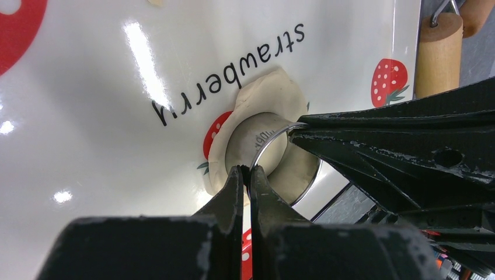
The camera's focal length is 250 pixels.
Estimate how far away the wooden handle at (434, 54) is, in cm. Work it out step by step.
Real span ≈ 4.0 cm
Edges: (418, 54), (460, 56)
Apparent span = √((460 − 418)² + (56 − 54)²) = 42 px
Depth = focal length × real span ÷ apparent span = 250 × 4.0 ÷ 42 = 23.8 cm
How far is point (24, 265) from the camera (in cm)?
11.8
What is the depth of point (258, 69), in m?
0.154
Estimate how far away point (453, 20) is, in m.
0.224
